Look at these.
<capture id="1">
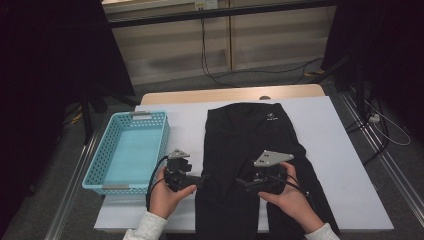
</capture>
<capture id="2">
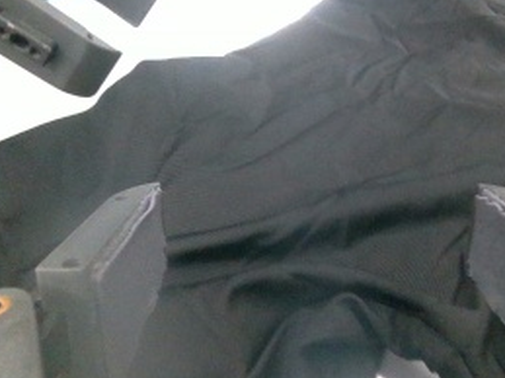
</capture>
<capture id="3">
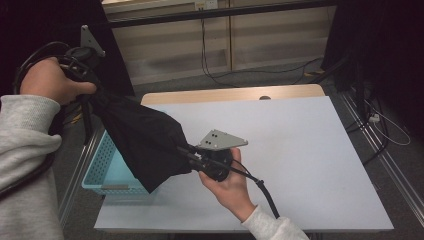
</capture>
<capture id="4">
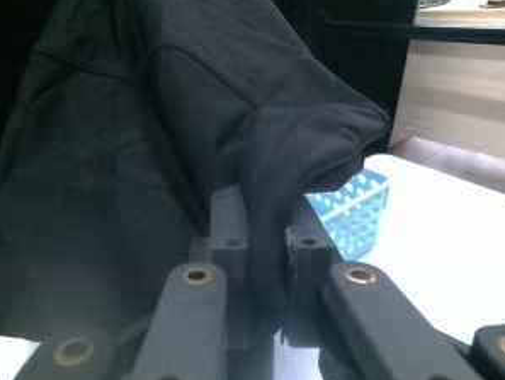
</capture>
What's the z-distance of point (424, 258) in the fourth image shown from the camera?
about 39 cm
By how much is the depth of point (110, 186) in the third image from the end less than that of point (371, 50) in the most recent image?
105 cm
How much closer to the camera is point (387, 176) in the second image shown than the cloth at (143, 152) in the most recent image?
3 cm
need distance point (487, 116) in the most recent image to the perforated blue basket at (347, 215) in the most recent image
about 131 cm
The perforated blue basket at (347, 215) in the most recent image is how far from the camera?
about 34 cm
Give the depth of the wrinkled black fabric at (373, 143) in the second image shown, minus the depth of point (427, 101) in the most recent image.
-132 cm
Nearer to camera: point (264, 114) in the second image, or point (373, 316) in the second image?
point (373, 316) in the second image
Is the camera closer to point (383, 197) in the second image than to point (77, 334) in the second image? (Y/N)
N
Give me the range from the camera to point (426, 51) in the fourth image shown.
about 143 cm
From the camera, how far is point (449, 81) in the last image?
about 141 cm
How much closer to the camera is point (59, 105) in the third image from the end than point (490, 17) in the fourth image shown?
98 cm
